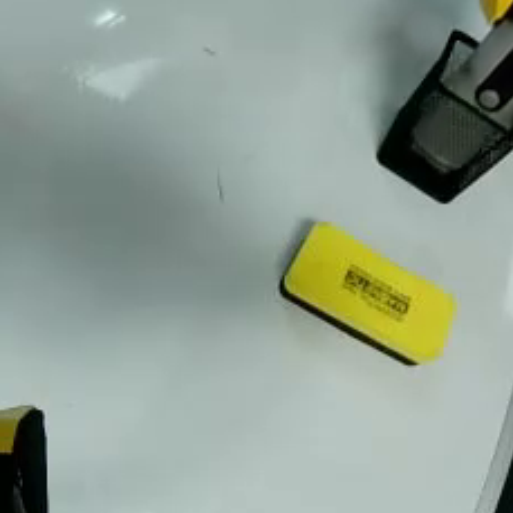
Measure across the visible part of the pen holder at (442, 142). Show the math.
Actual span: about 7.7 cm
Opposite edges: (414, 93), (506, 154)
Span in the image = sqrt((506 - 414)^2 + (154 - 93)^2) = 110 px
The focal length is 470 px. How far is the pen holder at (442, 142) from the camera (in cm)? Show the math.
Depth = focal length * actual span / span in the image = 470 * 7.7 / 110 = 32.9 cm
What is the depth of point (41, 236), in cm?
26.3
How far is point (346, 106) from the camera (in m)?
0.383
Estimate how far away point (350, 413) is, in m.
0.276
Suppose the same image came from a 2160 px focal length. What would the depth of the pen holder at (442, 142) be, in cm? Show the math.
Depth = focal length * actual span / span in the image = 2160 * 7.7 / 110 = 151.2 cm
